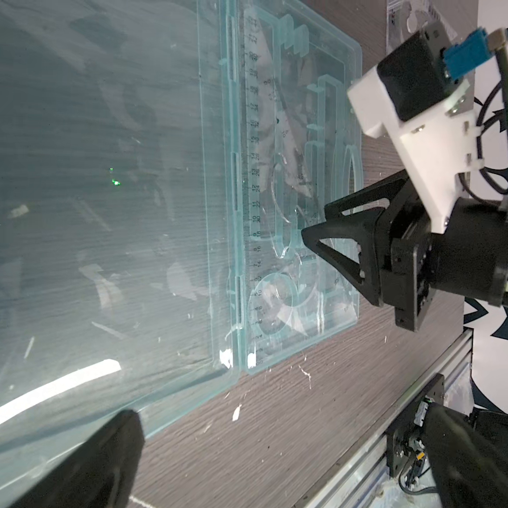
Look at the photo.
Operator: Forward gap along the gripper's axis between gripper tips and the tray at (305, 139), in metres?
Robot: Roughly 0.209 m.
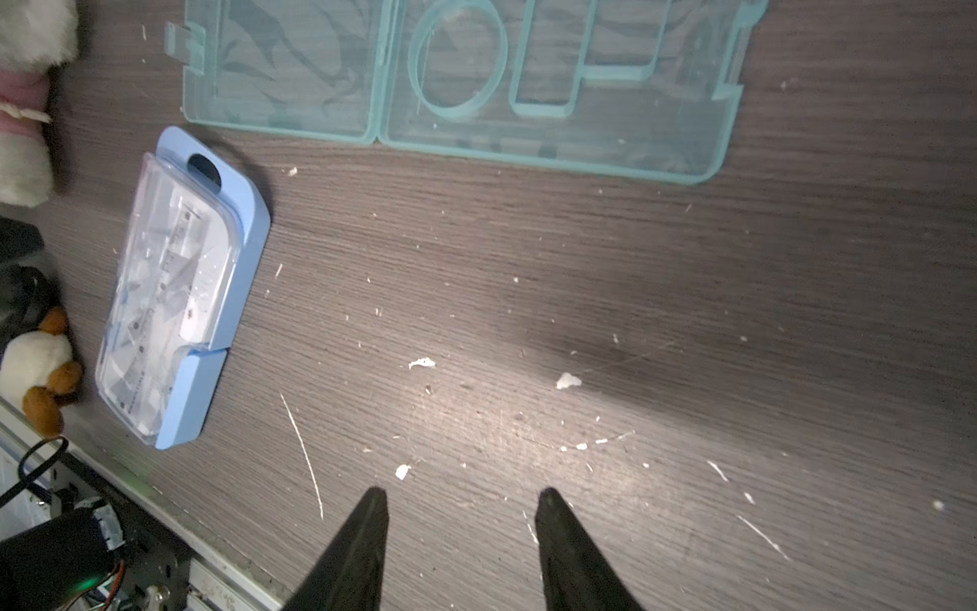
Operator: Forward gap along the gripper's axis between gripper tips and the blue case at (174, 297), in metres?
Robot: Roughly 0.135 m.
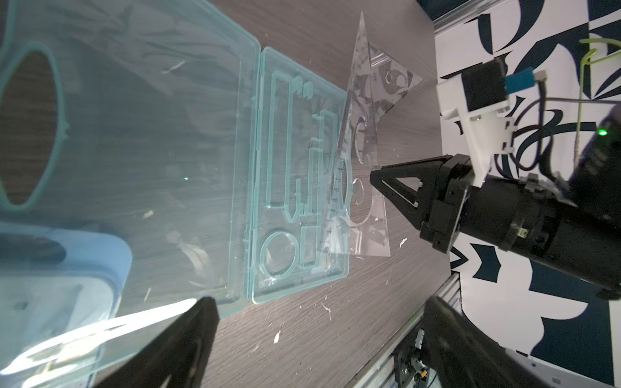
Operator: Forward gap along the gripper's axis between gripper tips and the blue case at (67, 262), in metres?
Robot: Roughly 0.043 m.
